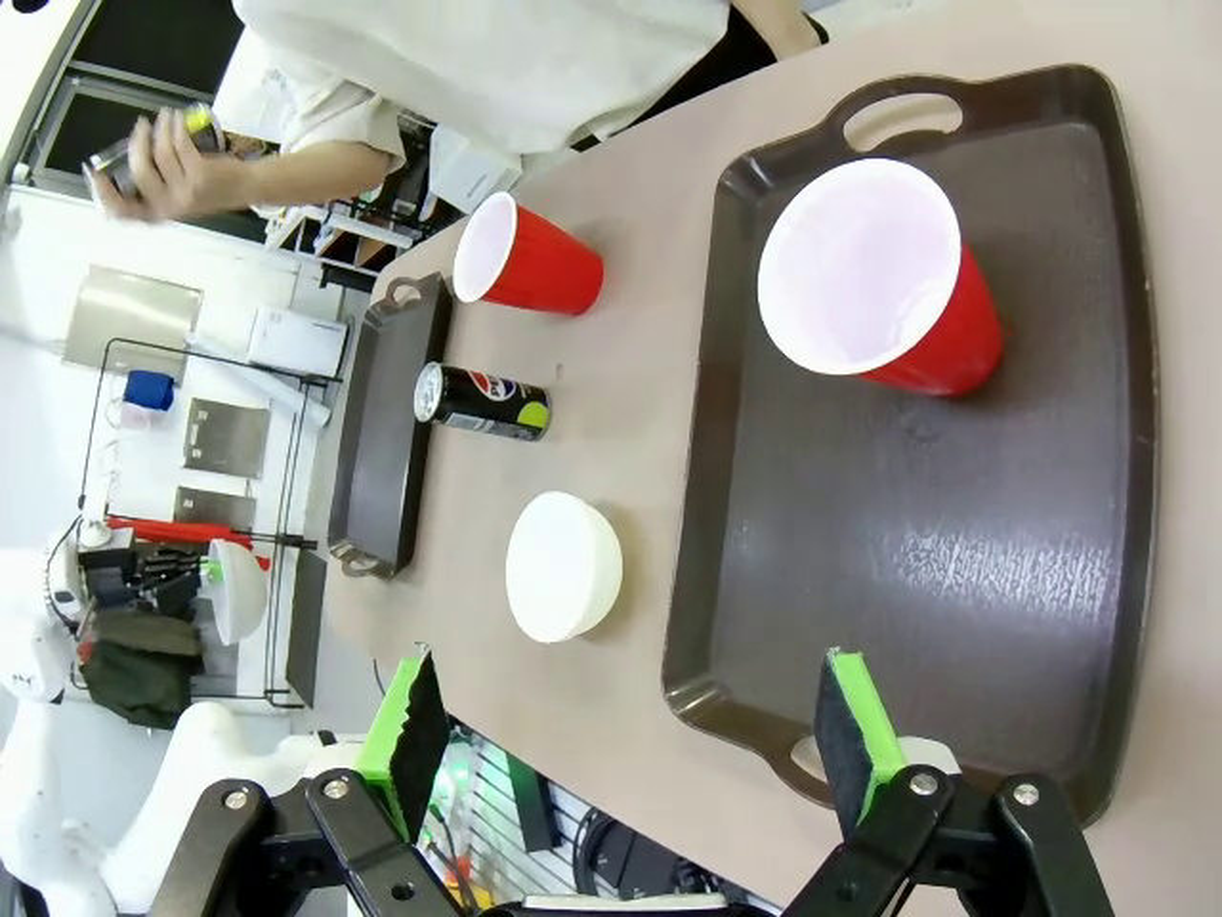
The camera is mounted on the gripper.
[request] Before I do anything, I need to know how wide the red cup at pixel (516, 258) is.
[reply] That'd be about 7.9 cm.
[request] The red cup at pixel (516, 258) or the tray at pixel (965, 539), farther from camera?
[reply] The more distant is the red cup.
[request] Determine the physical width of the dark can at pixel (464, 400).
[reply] My estimate is 4.8 cm.
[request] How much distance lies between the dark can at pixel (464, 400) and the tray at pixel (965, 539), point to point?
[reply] Just about 40.4 cm.
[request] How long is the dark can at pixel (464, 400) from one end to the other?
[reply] My estimate is 12.2 cm.
